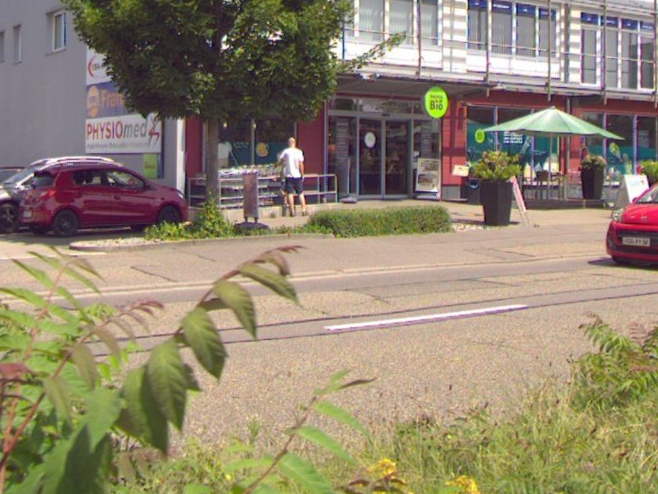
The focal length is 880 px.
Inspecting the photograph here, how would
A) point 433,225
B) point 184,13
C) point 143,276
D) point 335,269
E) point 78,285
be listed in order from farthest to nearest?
1. point 433,225
2. point 184,13
3. point 335,269
4. point 143,276
5. point 78,285

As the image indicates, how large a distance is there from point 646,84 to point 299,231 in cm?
1940

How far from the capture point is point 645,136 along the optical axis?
34679 mm

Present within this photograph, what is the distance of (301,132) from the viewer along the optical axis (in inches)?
950

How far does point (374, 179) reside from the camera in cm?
3130

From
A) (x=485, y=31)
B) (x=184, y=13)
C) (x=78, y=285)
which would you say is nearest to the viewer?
(x=78, y=285)

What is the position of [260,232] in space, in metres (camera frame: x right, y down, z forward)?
(-1.28, -0.25, 16.10)

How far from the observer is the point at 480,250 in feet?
51.8

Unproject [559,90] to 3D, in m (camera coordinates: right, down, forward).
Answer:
(7.59, -5.10, 30.66)

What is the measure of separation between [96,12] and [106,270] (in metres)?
4.89

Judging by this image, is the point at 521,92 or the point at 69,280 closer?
the point at 69,280

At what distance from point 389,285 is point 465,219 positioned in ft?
30.4

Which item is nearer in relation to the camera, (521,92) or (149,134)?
(149,134)

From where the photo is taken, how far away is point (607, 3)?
30.0 meters

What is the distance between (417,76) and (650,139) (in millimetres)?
13588

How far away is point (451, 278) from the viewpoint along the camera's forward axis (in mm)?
12078

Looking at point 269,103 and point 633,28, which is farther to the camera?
point 633,28

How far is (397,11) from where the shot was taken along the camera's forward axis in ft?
86.9

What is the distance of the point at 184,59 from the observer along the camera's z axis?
15153mm

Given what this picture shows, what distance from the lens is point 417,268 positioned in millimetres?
13310

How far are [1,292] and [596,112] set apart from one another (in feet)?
85.5

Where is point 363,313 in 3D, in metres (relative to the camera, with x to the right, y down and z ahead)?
(0.31, 0.63, 9.26)

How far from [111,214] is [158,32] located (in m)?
5.20
